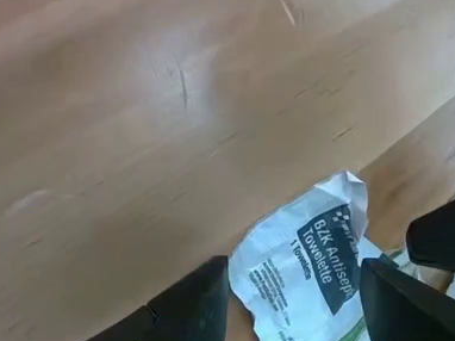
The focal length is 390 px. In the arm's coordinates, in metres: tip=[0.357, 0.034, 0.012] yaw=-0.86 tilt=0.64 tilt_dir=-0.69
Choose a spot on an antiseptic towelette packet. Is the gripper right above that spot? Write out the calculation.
Antiseptic towelette packet: at (300, 267)
Spot straight below the gripper: (285, 275)
Offset right in the picture ≈ 0.005 m
Offset up in the picture ≈ 0.001 m
Picture right, in the arm's axes = (cos(yaw), sin(yaw)) = (cos(-0.86), sin(-0.86)) = (0.652, -0.758)
Picture up, in the arm's axes = (-sin(yaw), cos(yaw)) = (0.758, 0.652)
Move = offset right · picture right + offset up · picture up = 0.005 · (0.652, -0.758) + 0.001 · (0.758, 0.652) = (0.004, -0.003) m
Goal = tip + move = (0.357, 0.034) + (0.004, -0.003) = (0.361, 0.031) m
Length of the move = √(0.004² + (-0.003)²) = 0.005 m
Lined up (within 0.02 m)? 0.005 < 0.02, so yes
